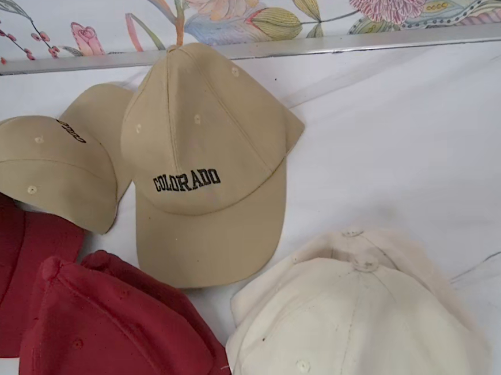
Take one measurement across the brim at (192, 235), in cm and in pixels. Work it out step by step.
True size ≈ 16.6 cm
Edge pixels: (137, 247), (284, 215)
Size in pixels = √((284 − 137)² + (247 − 215)²) = 150 px
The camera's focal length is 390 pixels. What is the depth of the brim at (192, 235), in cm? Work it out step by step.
Distance from the camera = focal length × true size / size in pixels = 390 × 16.6 / 150 = 43.2 cm
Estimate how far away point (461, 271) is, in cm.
33.0
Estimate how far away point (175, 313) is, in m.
0.32
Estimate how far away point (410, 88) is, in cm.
40.8
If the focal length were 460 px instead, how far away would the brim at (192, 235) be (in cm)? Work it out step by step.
Distance from the camera = focal length × true size / size in pixels = 460 × 16.6 / 150 = 50.9 cm
